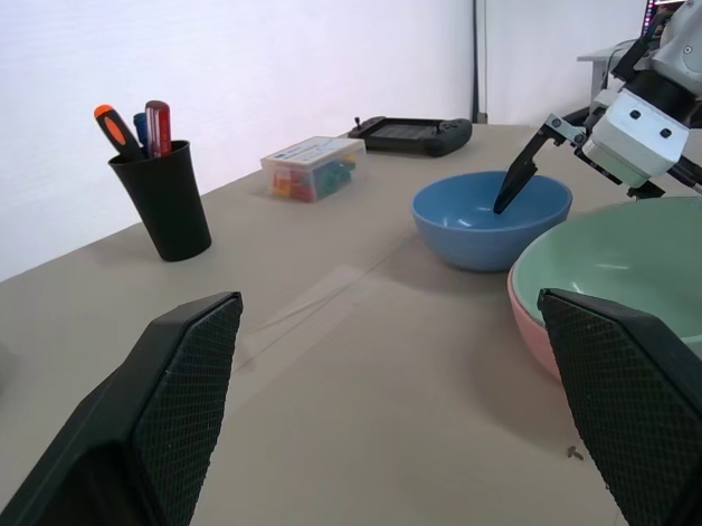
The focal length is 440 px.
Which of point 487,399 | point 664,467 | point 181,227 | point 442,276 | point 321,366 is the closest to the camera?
point 664,467

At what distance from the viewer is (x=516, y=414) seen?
0.794 feet

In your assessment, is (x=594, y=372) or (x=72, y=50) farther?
(x=72, y=50)

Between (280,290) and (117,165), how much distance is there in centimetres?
22.0

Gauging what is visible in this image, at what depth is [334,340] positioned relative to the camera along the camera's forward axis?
0.334 meters

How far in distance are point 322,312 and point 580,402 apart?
0.960 ft

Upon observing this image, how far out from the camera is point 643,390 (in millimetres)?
67

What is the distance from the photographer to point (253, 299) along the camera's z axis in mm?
407

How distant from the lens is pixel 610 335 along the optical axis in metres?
0.075

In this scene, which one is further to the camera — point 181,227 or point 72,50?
point 72,50

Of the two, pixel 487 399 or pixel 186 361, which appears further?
pixel 487 399

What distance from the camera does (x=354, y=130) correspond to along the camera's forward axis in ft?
2.581

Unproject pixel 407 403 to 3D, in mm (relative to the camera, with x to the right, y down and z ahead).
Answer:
(34, 85, 265)

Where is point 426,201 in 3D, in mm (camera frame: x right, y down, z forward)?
(73, -59, 430)

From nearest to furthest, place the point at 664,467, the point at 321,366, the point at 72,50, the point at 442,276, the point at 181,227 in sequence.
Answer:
the point at 664,467
the point at 321,366
the point at 442,276
the point at 181,227
the point at 72,50

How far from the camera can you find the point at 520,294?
9.82 inches

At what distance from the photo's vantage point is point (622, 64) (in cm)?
29.9

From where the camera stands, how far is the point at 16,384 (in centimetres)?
35.9

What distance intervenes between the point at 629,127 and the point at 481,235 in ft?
0.386

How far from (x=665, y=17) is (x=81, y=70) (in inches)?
28.77

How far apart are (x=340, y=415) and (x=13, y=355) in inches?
12.94

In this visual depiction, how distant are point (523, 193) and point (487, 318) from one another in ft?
0.498

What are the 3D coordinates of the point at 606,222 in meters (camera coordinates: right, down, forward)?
(0.166, -0.026, 0.287)
